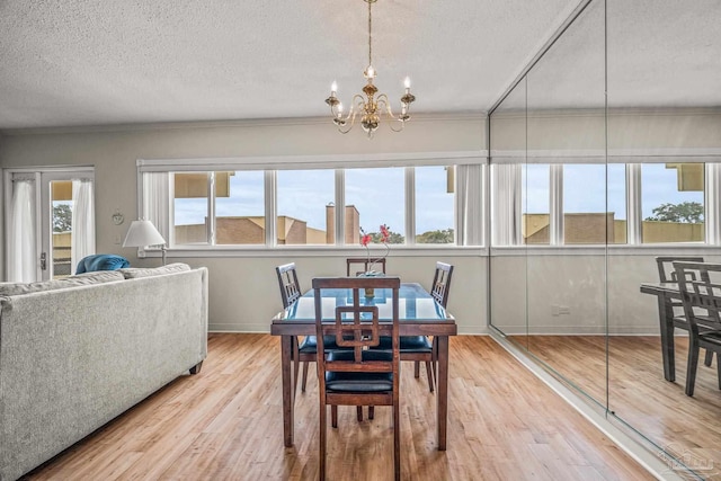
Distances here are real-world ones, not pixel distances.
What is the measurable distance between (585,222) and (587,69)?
3.16ft

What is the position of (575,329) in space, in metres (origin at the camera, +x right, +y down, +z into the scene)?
(1.44, 0.60, 2.58)

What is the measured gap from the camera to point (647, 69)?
6.03ft

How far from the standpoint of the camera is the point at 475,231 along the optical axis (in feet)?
14.7

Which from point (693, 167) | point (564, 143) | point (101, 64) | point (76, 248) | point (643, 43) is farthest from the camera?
point (76, 248)

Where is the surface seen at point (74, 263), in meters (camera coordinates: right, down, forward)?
(-3.76, 0.30, 5.05)

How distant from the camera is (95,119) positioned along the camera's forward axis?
4.64 m

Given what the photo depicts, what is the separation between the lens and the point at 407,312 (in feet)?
7.01

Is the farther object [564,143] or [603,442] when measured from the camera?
[564,143]

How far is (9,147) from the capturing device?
16.5 feet

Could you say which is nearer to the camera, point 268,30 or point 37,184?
point 268,30

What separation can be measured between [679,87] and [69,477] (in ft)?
10.7

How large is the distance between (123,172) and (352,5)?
3.91 metres

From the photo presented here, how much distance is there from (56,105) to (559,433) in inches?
215

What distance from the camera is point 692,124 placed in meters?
1.53

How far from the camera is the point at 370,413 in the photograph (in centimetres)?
241

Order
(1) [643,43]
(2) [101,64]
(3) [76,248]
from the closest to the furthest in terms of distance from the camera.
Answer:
1. (1) [643,43]
2. (2) [101,64]
3. (3) [76,248]

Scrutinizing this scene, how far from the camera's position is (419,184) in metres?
4.61

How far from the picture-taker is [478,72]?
3.45 metres

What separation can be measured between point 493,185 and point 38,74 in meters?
4.52

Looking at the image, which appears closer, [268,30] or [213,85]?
[268,30]

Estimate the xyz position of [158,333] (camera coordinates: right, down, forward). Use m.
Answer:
(-1.41, 0.65, 2.67)

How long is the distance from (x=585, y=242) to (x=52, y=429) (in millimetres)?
3135
